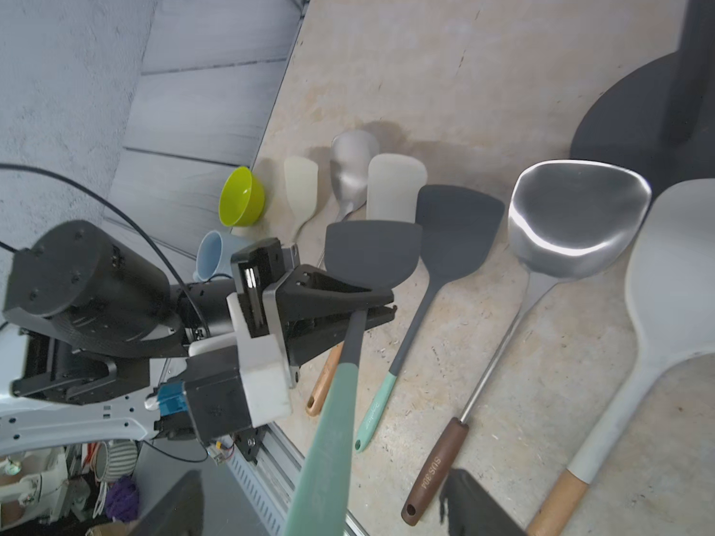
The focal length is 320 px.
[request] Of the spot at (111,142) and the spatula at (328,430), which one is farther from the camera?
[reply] The spot at (111,142)
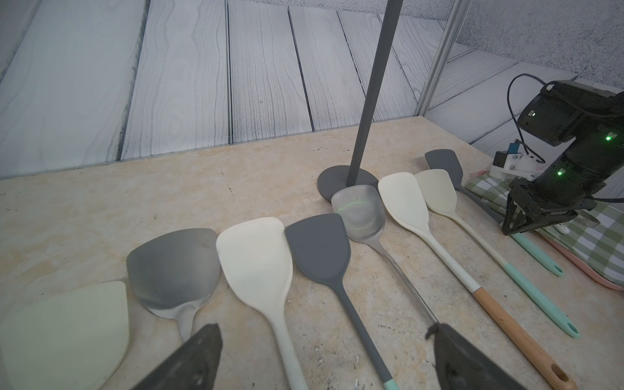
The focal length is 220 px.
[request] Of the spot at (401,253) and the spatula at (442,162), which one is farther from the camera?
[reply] The spatula at (442,162)
